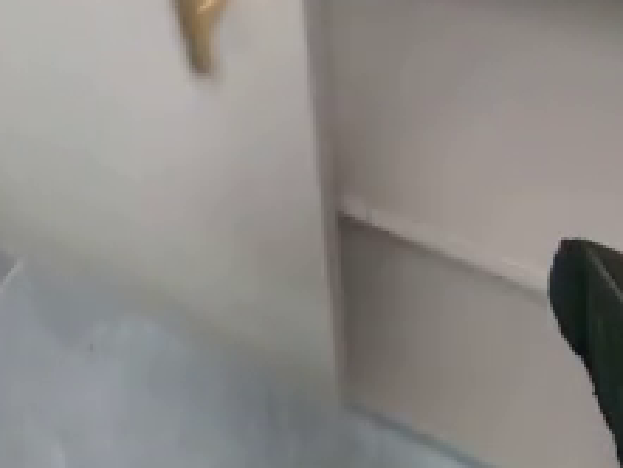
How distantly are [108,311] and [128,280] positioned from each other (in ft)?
0.569

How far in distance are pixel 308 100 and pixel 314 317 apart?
261mm

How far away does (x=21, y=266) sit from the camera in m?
1.007

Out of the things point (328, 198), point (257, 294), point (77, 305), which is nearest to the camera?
point (328, 198)

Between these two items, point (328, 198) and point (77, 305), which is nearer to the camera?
point (328, 198)

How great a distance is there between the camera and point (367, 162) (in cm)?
58.3

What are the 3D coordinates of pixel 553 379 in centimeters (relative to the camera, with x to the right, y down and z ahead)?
(19.1, 11.9, 78.7)

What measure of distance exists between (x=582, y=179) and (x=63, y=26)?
1.011ft

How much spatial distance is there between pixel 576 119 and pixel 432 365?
274mm

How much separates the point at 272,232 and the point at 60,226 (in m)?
0.269

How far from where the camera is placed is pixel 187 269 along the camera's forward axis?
0.723 metres

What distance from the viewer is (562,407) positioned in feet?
2.578

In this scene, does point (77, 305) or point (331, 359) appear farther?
point (77, 305)

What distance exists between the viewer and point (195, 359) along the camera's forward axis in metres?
0.957

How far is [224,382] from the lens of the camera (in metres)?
0.947

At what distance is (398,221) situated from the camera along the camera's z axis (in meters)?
0.569

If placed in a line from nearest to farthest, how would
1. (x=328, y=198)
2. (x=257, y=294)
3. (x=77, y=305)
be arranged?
(x=328, y=198) < (x=257, y=294) < (x=77, y=305)

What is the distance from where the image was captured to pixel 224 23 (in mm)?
427

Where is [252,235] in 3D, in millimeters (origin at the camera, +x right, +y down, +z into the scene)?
(-41, 1, 611)

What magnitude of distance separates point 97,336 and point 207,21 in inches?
24.19

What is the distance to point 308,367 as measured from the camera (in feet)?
2.583

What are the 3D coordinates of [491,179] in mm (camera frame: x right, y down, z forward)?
(103, -32, 573)
